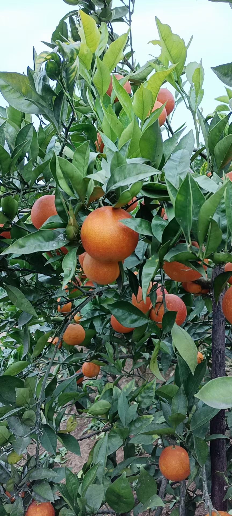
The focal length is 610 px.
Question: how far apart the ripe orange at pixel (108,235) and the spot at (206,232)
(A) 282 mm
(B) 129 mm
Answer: (B) 129 mm

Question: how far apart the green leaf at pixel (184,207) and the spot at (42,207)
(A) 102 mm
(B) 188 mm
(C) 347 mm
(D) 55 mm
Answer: (C) 347 mm

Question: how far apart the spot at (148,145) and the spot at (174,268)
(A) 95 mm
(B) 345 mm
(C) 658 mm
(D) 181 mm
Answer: (D) 181 mm

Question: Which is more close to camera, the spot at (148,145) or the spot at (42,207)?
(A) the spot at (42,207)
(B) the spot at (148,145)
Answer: (B) the spot at (148,145)

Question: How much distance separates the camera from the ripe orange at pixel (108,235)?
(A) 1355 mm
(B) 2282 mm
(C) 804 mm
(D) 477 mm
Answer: (C) 804 mm

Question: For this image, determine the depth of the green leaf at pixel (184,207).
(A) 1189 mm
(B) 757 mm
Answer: (B) 757 mm

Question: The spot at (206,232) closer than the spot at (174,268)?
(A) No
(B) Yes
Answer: (B) Yes

